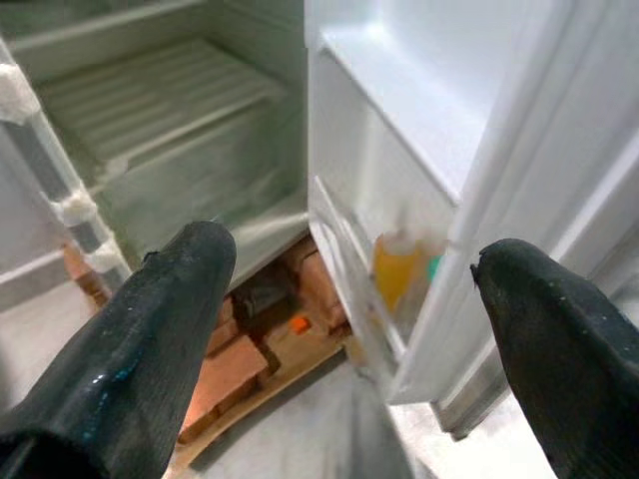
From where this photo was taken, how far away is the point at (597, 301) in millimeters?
69 millimeters.
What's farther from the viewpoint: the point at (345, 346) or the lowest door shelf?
The point at (345, 346).
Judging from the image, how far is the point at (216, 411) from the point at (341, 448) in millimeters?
244 millimeters.
